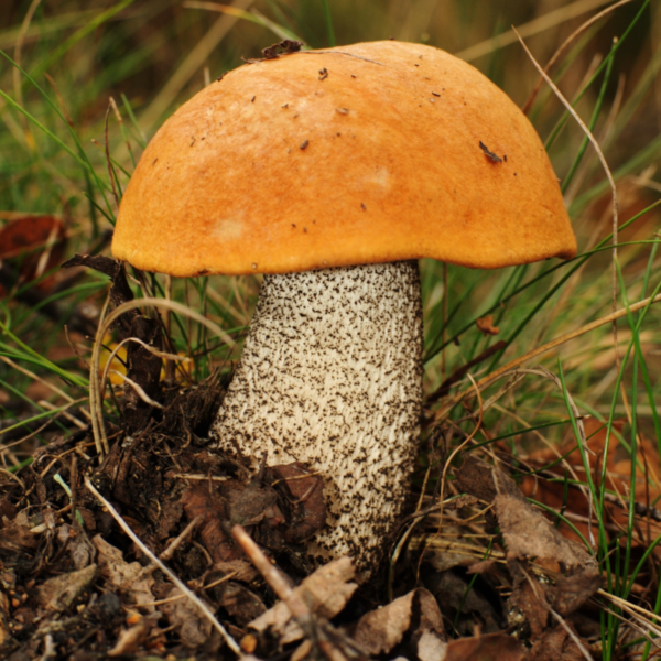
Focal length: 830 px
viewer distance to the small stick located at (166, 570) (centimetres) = 19
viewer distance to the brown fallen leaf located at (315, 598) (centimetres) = 18
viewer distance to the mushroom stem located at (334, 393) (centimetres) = 21
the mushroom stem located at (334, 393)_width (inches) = 2
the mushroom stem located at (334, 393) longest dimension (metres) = 0.08
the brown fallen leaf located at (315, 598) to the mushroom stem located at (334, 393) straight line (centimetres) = 5
